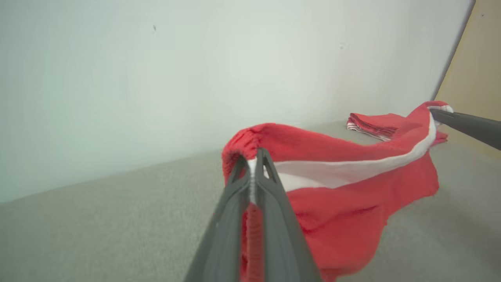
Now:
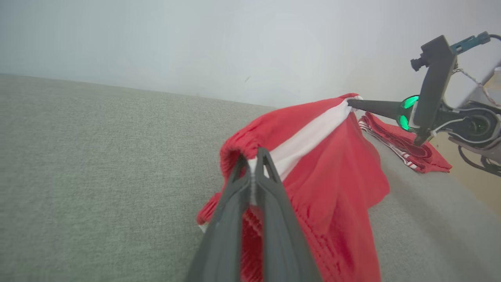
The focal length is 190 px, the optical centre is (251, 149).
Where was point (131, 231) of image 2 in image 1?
out of view
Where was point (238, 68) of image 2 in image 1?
[228, 114]
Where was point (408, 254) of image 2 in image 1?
[413, 238]
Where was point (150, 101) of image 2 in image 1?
[168, 175]
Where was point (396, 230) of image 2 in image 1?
[398, 219]
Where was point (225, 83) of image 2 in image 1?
[221, 129]
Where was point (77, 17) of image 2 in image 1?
[91, 123]
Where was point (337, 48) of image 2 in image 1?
[306, 67]
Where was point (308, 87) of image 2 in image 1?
[293, 106]
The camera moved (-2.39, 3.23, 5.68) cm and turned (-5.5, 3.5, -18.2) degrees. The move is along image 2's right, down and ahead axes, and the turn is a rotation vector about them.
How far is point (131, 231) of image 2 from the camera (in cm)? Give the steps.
Same point in image 1: out of view, so can't triangulate
Depth ≈ 13.3 cm
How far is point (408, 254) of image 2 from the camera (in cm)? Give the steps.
Same point in image 1: (413, 238)
Lens distortion: too large to triangulate
Depth ≈ 20.4 cm
